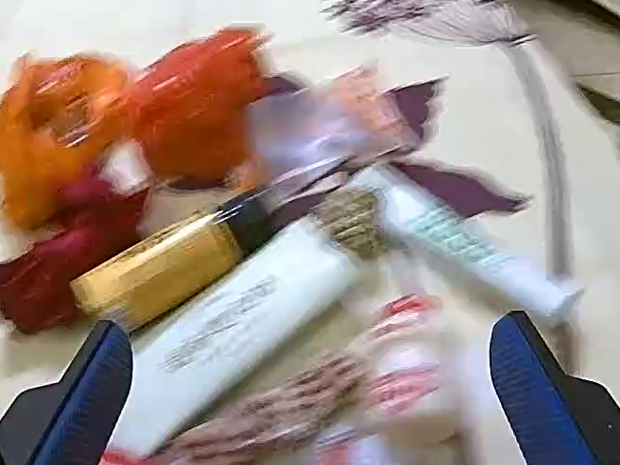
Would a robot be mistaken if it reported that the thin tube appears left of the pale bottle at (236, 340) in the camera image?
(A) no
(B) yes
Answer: B
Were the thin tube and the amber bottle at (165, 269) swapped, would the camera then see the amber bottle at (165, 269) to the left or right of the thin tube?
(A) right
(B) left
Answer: A
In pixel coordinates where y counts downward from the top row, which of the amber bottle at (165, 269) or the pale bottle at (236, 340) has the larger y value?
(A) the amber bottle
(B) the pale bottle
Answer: B
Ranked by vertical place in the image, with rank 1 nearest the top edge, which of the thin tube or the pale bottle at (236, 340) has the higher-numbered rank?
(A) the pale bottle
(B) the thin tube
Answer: A
